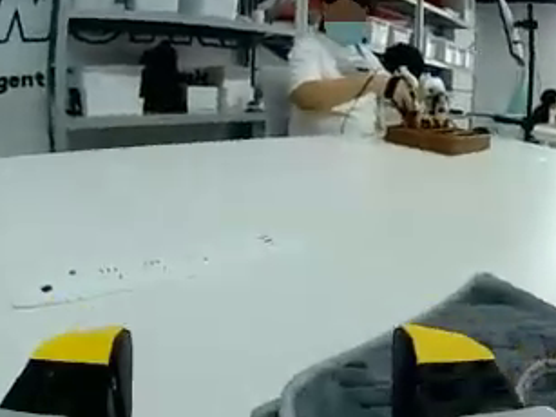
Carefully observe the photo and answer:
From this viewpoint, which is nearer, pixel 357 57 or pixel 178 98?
pixel 357 57

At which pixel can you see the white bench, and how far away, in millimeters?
[33,252], 325 millimeters

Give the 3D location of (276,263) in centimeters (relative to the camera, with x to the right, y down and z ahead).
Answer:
(-0.2, 5.3, 36.5)

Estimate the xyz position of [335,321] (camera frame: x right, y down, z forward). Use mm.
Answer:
(44, 85, 277)

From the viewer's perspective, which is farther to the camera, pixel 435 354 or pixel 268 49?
pixel 268 49

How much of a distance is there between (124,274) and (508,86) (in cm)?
608.0

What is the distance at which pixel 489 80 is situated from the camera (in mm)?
5035

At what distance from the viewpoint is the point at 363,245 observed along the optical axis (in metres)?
0.414

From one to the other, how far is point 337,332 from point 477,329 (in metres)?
0.101

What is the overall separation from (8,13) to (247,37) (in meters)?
1.730

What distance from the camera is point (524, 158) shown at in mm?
1058

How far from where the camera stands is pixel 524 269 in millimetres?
354

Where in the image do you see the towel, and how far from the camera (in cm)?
[520, 363], 20.0 cm

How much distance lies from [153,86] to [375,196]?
195.4 centimetres

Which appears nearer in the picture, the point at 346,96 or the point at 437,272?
the point at 437,272

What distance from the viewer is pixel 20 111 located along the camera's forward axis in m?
1.952

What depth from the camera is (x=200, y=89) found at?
2.353 m

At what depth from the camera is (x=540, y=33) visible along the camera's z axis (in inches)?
171.70

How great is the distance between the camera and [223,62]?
275.1 centimetres
